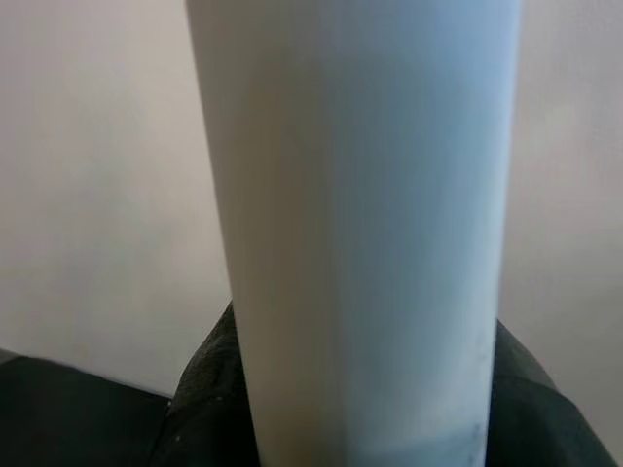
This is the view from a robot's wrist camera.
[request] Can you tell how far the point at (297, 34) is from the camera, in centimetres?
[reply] Estimated at 4.6 centimetres.
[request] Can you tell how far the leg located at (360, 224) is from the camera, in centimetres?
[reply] Estimated at 5.3 centimetres.
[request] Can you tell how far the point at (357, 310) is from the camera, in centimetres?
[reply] Estimated at 5.7 centimetres.
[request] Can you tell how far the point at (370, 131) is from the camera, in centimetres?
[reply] Estimated at 5.0 centimetres.
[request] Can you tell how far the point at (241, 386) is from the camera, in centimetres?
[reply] Estimated at 6.5 centimetres.
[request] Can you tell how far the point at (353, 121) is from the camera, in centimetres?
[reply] Estimated at 4.9 centimetres.
